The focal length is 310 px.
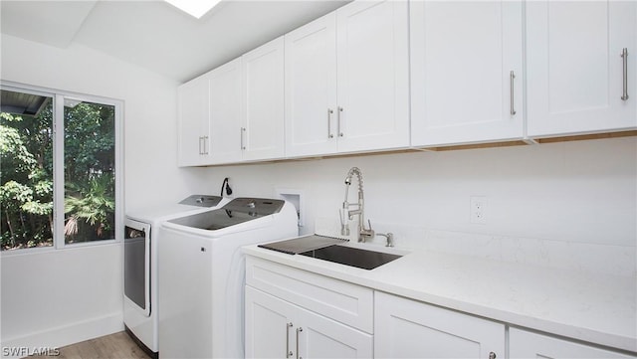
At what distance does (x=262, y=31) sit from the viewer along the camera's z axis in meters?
2.13

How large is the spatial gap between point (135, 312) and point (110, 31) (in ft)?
7.09

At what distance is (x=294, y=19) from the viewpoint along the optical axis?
196 cm

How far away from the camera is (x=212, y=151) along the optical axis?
2570mm

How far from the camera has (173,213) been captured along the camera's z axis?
2.41 m

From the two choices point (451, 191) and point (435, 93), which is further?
point (451, 191)

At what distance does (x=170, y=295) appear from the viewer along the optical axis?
6.72 feet

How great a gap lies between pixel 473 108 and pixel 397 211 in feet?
2.42

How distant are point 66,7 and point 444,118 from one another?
233 centimetres

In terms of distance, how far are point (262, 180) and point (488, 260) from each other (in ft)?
5.80

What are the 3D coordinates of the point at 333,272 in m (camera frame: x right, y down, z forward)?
(0.06, 0.39, 1.30)

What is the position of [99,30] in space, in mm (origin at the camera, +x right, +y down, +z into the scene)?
(-1637, -1114, 2334)

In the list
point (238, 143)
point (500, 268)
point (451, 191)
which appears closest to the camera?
point (500, 268)

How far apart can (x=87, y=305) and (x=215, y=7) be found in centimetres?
255

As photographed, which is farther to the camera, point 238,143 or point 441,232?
point 238,143

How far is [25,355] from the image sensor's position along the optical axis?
2.28 m

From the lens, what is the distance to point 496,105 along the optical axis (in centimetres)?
117

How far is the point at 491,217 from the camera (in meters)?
1.46

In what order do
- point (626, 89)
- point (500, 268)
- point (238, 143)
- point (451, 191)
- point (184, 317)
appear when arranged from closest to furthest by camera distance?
point (626, 89), point (500, 268), point (451, 191), point (184, 317), point (238, 143)

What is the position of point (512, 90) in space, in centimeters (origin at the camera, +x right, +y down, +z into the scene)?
(70, -32, 113)

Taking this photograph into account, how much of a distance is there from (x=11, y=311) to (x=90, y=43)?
2.11 metres

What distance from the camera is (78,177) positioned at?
2596 mm

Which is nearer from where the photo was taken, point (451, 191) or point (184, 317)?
point (451, 191)
